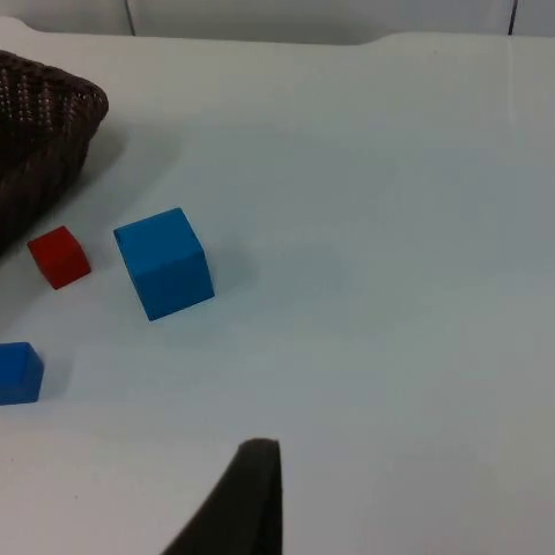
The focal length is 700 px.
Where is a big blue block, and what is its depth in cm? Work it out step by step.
Location: (162, 251)
Opposite edges: (149, 217), (183, 307)
Size in the image = sqrt((183 - 149)^2 + (307 - 217)^2) = 96 px
True size: about 6.6 cm
Distance = focal length * true size / size in the image = 700 * 6.6 / 96 = 48.1 cm
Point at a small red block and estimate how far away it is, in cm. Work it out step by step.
Location: (56, 251)
Opposite edges: (47, 232), (71, 281)
Size in the image = sqrt((71 - 47)^2 + (281 - 232)^2) = 55 px
True size: about 3.9 cm
Distance = focal length * true size / size in the image = 700 * 3.9 / 55 = 49.6 cm
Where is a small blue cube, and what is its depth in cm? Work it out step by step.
Location: (9, 370)
Opposite edges: (7, 343), (12, 404)
Size in the image = sqrt((12 - 7)^2 + (404 - 343)^2) = 61 px
True size: about 3.9 cm
Distance = focal length * true size / size in the image = 700 * 3.9 / 61 = 44.8 cm
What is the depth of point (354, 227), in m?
0.547
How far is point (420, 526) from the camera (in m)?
0.391
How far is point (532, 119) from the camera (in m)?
0.626
